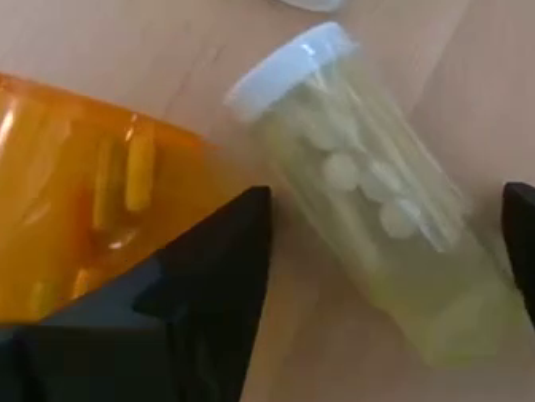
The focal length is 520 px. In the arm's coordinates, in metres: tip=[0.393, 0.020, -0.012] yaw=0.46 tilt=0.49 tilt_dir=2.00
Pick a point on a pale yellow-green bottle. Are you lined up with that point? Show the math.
Pale yellow-green bottle: at (368, 192)
Spot straight below the gripper: (392, 217)
Error right in the picture: about -0.006 m
Error up in the picture: about 0.005 m
Picture right, in the arm's axes = (cos(yaw), sin(yaw)) = (cos(0.46), sin(0.46)) = (0.896, 0.444)
Picture up, in the arm's axes = (-sin(yaw), cos(yaw)) = (-0.444, 0.896)
Move = error right * picture right + error up * picture up = -0.006 * (0.896, 0.444) + 0.005 * (-0.444, 0.896) = (-0.008, 0.002) m
Target = tip + move = (0.393, 0.020) + (-0.008, 0.002) = (0.385, 0.022) m
Distance to move = sqrt((-0.008)^2 + 0.002^2) = 0.008 m
Lined up (within 0.02 m)? 0.008 < 0.02, so yes
